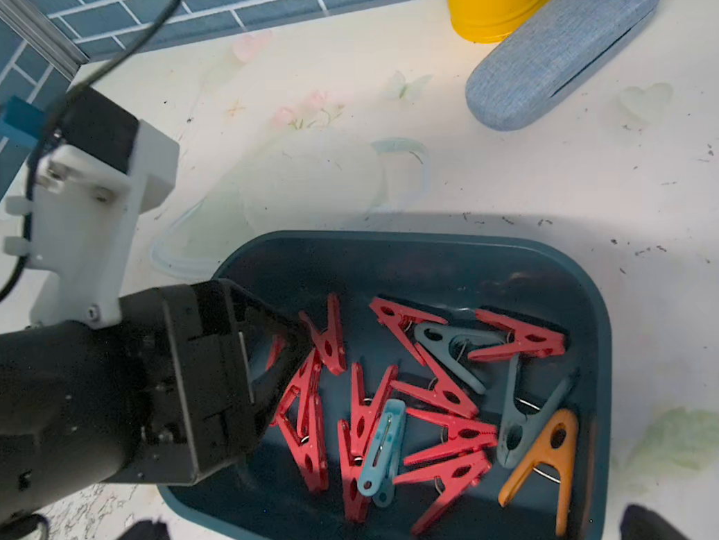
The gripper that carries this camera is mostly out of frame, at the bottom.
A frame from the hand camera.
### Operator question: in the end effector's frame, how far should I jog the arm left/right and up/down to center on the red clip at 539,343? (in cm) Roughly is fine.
9 cm right, 7 cm down

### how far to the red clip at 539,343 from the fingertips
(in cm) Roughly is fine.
Around 21 cm

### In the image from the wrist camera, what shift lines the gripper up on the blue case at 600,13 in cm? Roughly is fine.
16 cm right, 9 cm up

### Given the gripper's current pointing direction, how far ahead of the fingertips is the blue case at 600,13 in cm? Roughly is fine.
Around 32 cm

